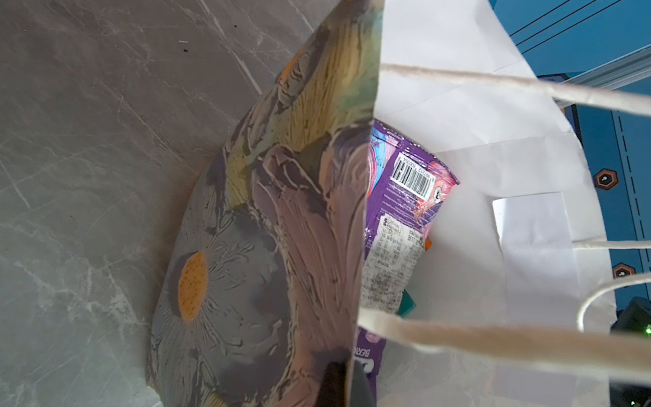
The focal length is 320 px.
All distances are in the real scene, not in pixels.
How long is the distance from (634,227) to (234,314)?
0.851 m

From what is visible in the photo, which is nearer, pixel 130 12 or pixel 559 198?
pixel 559 198

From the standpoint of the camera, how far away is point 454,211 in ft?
0.776

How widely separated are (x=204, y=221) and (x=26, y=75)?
0.674ft

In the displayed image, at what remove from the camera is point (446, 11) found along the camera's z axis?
11.4 cm

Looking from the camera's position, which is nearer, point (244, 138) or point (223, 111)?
point (244, 138)

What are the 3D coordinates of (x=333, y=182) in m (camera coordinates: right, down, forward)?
(0.003, -0.006, 0.092)

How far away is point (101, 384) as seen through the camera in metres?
0.260

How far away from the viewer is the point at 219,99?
0.344 m

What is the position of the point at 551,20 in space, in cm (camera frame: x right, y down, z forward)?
(43.2, -32.5, 58.0)

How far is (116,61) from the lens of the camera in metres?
0.299

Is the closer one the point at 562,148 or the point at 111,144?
the point at 562,148

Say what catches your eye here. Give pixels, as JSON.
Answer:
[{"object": "cord handles", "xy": [644, 110]}]

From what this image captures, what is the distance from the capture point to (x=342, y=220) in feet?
0.292

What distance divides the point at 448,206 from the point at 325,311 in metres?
0.175

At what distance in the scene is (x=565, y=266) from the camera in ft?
0.640

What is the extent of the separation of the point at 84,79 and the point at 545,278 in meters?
0.382

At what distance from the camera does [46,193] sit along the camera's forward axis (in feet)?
0.852
